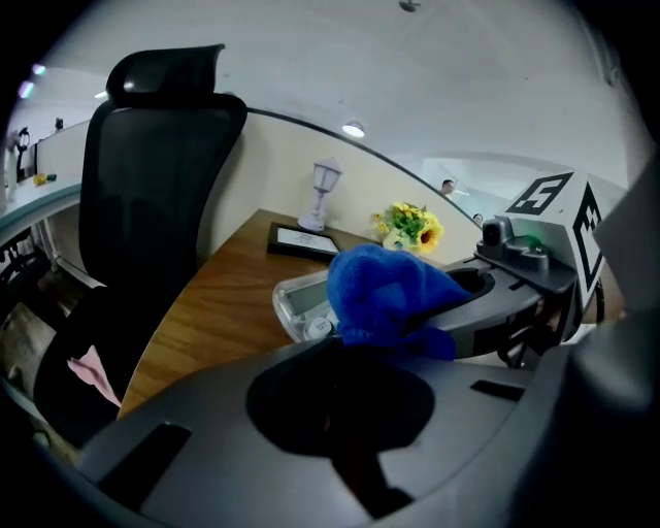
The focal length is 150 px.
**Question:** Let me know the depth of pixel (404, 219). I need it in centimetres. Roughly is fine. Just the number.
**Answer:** 46

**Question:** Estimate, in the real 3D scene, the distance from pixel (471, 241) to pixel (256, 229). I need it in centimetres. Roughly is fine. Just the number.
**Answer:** 99

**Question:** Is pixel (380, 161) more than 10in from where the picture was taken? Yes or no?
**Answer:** yes

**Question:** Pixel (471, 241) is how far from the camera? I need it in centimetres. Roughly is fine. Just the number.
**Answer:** 68

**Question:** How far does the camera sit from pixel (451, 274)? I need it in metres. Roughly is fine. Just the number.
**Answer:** 0.12

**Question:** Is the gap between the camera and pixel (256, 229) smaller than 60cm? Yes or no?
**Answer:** yes

